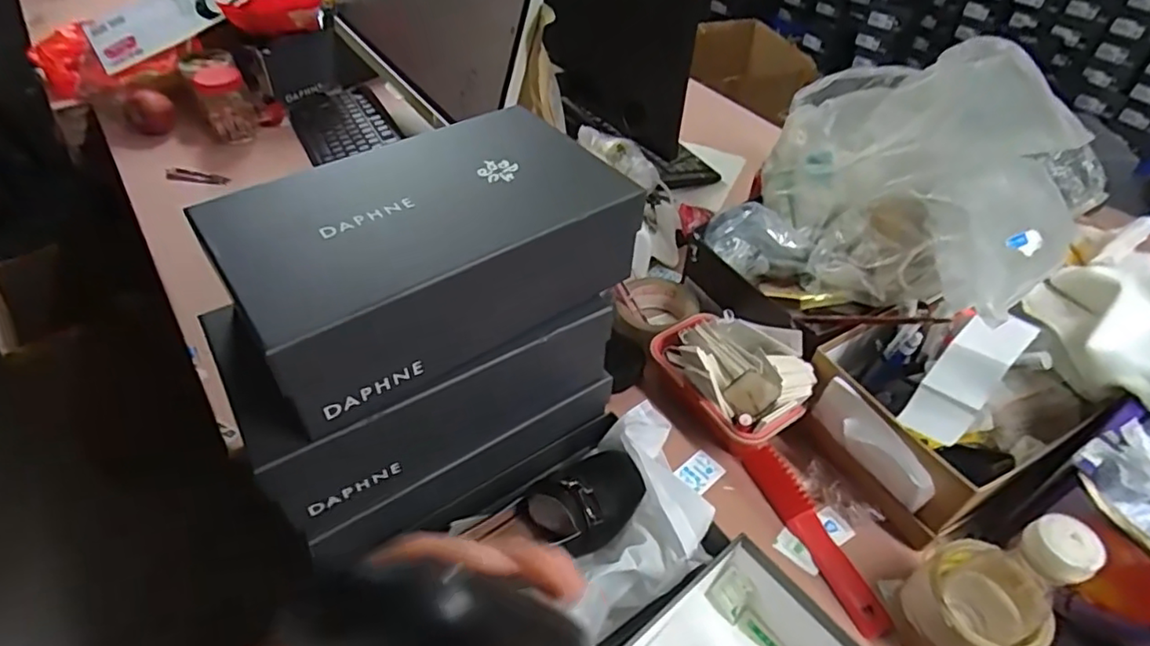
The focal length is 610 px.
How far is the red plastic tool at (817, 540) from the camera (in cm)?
58.8
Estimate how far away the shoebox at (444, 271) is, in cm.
49.0
